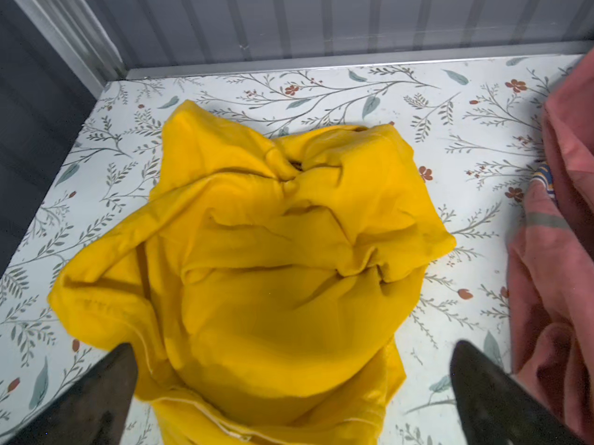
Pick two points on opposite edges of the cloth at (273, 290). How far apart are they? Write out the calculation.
Physical size ≈ 19.6 cm
Edges: (112, 229), (394, 336)
Size in pixels = √((394 - 112)² + (336 - 229)²) = 302 px
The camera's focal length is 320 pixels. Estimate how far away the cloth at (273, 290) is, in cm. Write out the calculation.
Distance = focal length × physical size / size in pixels = 320 × 19.6 / 302 = 20.8 cm
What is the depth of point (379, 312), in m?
0.202
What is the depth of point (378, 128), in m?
0.263
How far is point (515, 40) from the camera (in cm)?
38.4
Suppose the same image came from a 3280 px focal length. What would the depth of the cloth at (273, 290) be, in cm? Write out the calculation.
Distance = focal length × physical size / size in pixels = 3280 × 19.6 / 302 = 212.9 cm
